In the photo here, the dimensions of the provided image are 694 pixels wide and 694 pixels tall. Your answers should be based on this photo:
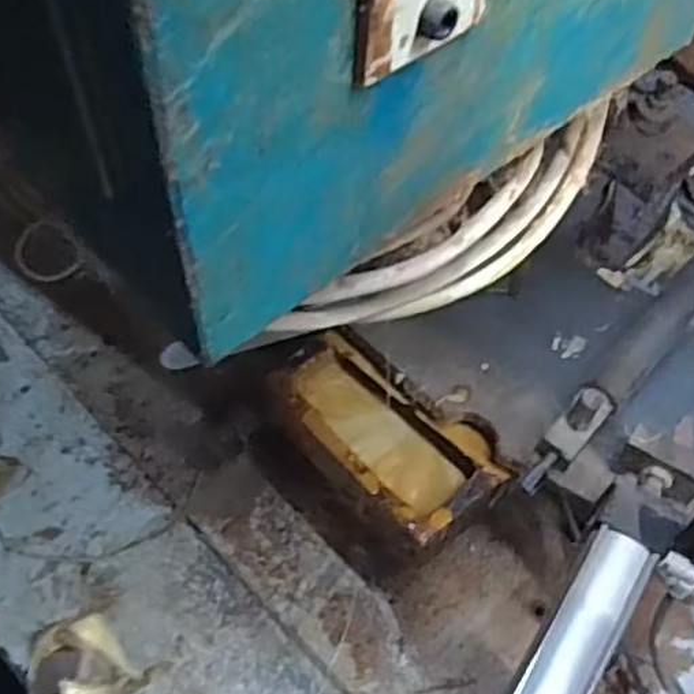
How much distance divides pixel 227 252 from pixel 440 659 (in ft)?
1.855

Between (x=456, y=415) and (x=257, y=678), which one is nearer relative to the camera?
(x=456, y=415)

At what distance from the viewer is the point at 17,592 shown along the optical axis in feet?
2.481

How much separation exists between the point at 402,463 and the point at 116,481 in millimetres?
328

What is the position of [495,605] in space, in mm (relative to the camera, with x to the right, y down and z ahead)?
(142, 248, 723)

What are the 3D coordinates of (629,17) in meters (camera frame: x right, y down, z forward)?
(0.113, -0.127, 0.328)

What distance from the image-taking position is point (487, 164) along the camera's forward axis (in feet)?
1.062

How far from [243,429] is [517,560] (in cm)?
29.3

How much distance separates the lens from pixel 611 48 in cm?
33.8

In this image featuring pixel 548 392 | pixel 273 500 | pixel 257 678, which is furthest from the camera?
pixel 273 500

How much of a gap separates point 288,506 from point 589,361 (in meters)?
0.334

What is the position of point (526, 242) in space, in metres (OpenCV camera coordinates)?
(0.084, -0.045, 0.371)

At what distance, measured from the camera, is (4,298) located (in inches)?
36.91

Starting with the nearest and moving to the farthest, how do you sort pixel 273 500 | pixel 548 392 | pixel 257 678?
1. pixel 548 392
2. pixel 257 678
3. pixel 273 500

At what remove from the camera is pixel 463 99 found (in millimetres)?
279

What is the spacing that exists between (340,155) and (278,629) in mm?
581

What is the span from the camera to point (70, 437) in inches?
33.66

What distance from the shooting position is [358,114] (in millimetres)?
240

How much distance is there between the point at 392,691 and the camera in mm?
682

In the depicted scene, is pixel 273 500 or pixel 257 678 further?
pixel 273 500

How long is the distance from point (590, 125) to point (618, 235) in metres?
0.287

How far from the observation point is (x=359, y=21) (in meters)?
0.215
